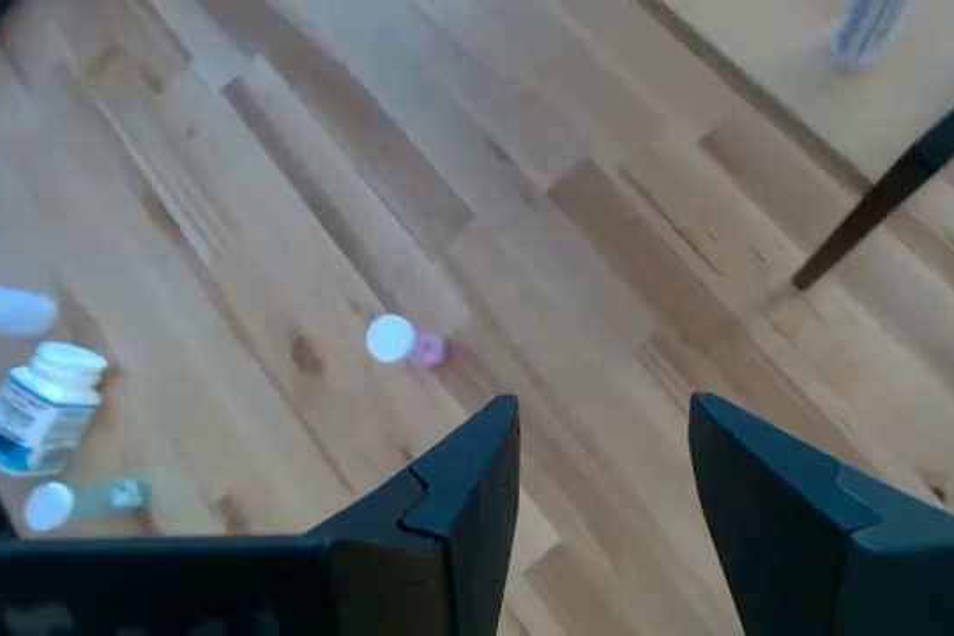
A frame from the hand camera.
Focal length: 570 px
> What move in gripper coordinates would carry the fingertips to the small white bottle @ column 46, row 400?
35.7 centimeters left, 12.9 centimeters down and 24.1 centimeters forward
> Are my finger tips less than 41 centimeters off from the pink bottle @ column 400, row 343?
yes
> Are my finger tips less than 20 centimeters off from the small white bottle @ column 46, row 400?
no
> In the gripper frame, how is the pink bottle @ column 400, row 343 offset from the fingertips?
9.9 centimeters left, 6.8 centimeters down and 19.5 centimeters forward
